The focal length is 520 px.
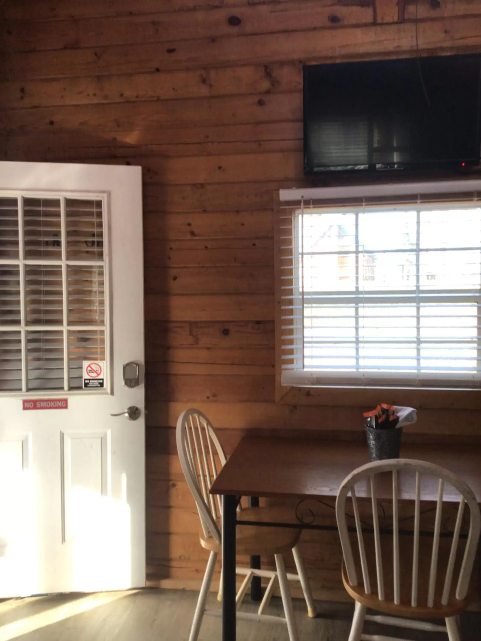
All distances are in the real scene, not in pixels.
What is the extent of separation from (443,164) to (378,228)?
0.38 metres

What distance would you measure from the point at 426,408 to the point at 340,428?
1.28ft

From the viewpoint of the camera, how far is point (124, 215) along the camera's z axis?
236cm

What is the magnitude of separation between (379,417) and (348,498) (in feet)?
1.23

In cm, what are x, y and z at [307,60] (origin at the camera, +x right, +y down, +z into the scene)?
(31, -119, 237)

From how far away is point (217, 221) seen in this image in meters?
2.45

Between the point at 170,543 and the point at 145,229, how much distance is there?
154 cm

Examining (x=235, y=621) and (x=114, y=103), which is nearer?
(x=235, y=621)

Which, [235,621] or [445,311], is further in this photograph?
[445,311]

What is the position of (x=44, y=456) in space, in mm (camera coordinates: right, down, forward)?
(-898, 621, 2367)

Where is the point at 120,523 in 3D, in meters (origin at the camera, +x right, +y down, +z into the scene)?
(-0.56, 0.94, 2.39)

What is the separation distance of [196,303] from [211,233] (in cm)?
34

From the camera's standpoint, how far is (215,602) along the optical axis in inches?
94.5

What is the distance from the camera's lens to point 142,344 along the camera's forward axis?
7.87 ft

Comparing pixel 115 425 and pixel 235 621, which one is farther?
pixel 115 425

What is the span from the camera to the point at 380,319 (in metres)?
2.36

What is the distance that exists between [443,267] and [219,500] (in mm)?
1421

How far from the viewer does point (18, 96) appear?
254cm

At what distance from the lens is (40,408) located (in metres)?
2.36

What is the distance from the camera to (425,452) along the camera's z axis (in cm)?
216

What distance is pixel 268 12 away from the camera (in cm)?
238
